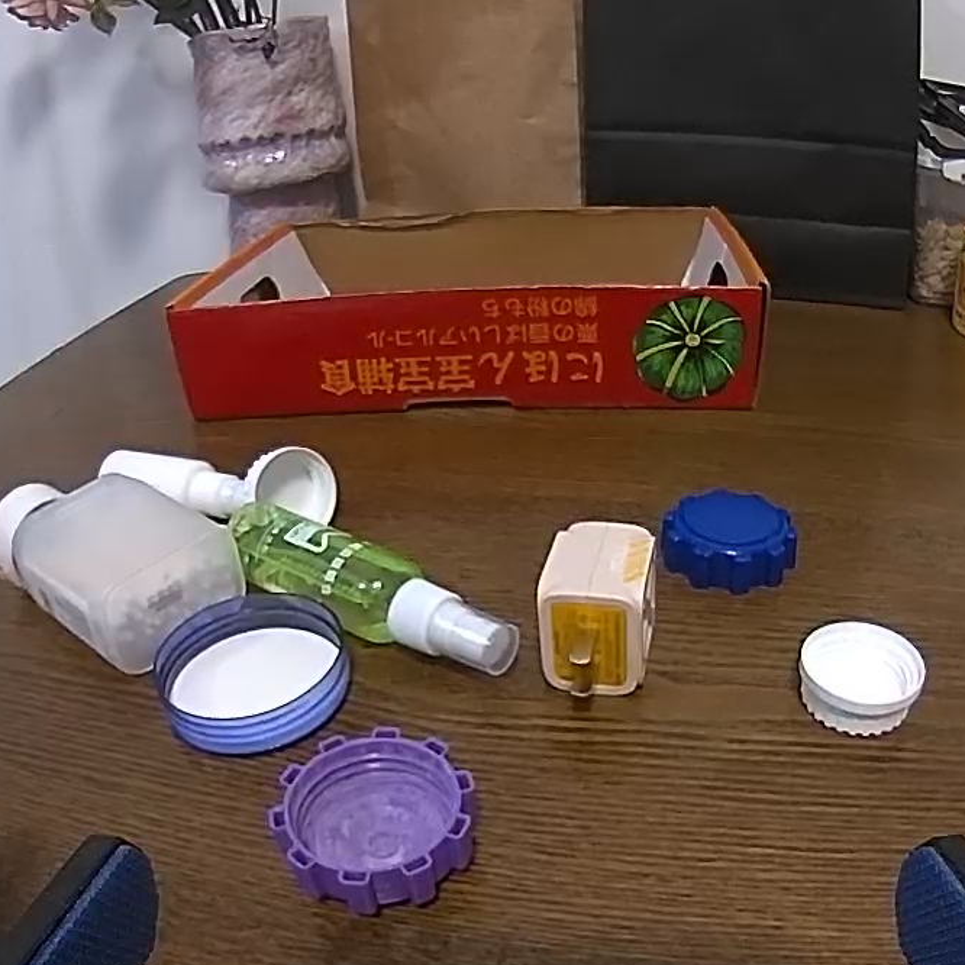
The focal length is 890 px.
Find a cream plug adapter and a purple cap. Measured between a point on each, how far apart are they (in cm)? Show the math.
Cream plug adapter: pixel (597, 603), depth ≈ 26.3 cm
Purple cap: pixel (377, 820), depth ≈ 22.7 cm
Difference across the image ≈ 8.3 cm
Depth difference = 26.3 - 22.7 = 3.6 cm
Distance = √(difference across the image² + depth difference²) = √(8.3² + 3.6²) = 9.0 cm
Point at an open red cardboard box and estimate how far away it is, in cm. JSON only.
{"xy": [464, 349], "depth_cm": 44.9}
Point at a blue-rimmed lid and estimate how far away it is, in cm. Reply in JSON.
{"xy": [249, 675], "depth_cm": 29.2}
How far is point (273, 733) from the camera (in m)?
0.26
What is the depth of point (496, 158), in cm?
65.9
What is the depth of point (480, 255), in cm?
63.2
